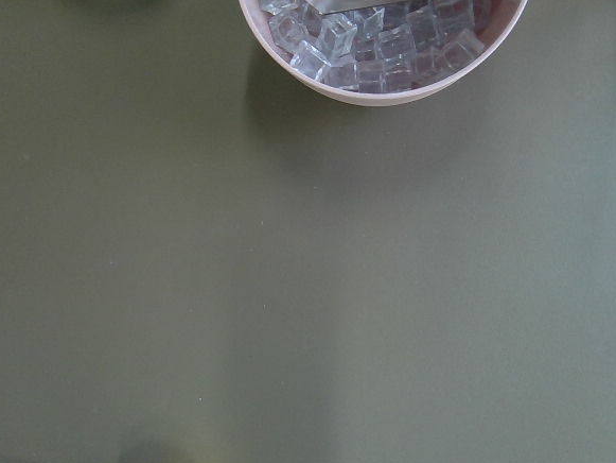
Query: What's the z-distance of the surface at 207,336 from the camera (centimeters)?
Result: 41.1 centimeters.
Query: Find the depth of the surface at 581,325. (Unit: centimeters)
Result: 37.7 centimeters.
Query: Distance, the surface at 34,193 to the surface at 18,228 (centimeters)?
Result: 3.4 centimeters.
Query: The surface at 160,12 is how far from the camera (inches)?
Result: 17.2 inches.
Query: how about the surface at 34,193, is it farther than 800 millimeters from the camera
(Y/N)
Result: N.
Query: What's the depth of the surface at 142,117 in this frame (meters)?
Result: 0.432 meters.
